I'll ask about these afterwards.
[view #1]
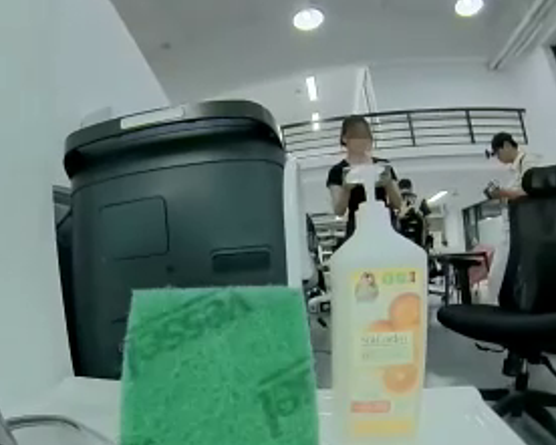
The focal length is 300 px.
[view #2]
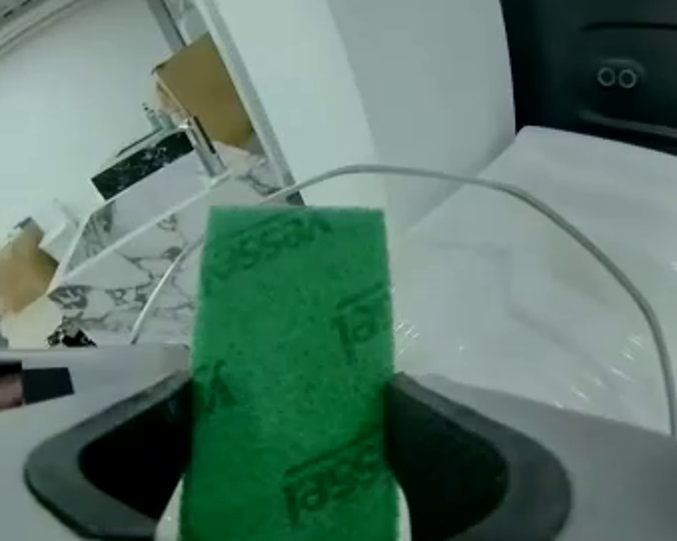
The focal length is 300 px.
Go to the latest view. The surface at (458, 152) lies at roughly 30 cm from the camera.
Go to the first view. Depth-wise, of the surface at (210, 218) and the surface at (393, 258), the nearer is the surface at (393, 258).
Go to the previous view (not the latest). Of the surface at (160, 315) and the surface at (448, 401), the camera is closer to the surface at (160, 315).
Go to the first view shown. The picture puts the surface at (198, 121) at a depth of 59 cm.
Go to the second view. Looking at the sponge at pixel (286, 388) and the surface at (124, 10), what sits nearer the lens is the sponge at pixel (286, 388).
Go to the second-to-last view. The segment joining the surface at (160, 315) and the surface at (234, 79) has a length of 573 cm.
